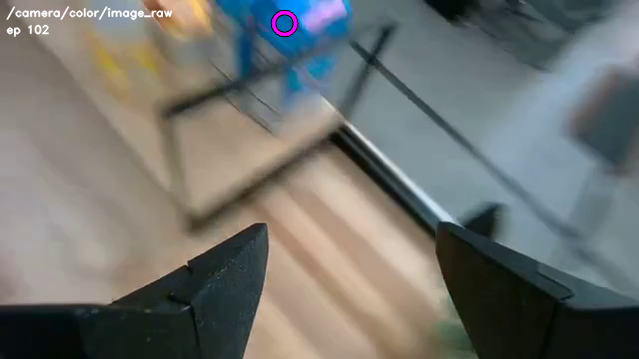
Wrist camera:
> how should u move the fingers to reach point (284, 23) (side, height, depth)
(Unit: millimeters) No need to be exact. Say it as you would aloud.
Left: forty-two millimetres, up: seventy-eight millimetres, forward: one hundred sixty-four millimetres
